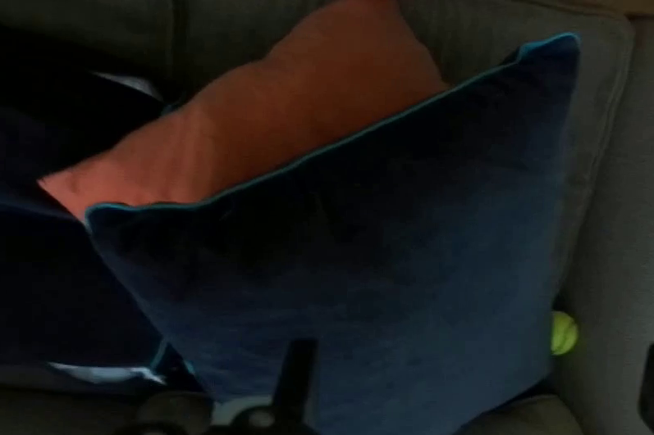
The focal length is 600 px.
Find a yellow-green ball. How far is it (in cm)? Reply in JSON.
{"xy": [564, 333], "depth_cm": 83.3}
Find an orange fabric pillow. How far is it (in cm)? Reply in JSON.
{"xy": [294, 98], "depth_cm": 57.8}
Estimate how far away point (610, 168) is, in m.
0.774
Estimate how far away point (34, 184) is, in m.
0.584
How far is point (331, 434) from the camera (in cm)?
52.7
